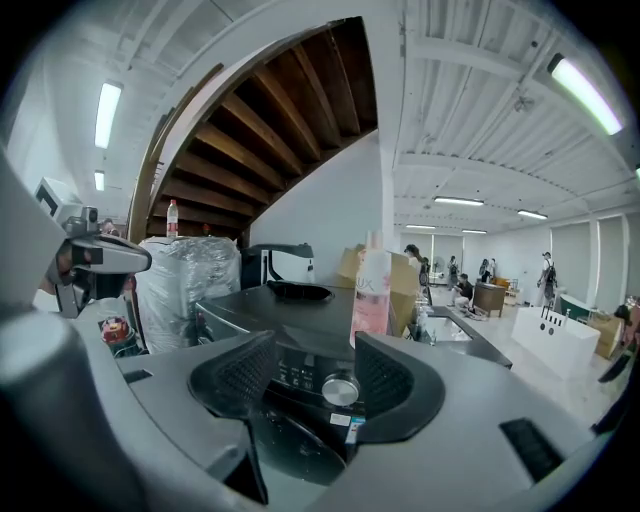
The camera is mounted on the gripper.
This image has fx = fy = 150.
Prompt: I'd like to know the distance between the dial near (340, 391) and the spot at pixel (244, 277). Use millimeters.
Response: Somewhere around 1390 mm.

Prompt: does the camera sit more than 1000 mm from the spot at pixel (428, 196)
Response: yep

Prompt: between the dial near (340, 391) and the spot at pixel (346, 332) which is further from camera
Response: The spot at pixel (346, 332) sits farther back.

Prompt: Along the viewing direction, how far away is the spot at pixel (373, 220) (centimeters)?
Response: I'd say 157.8 cm.

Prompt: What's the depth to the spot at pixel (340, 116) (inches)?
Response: It's about 45.9 in away.

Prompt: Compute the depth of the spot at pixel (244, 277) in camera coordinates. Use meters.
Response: Roughly 1.375 m.

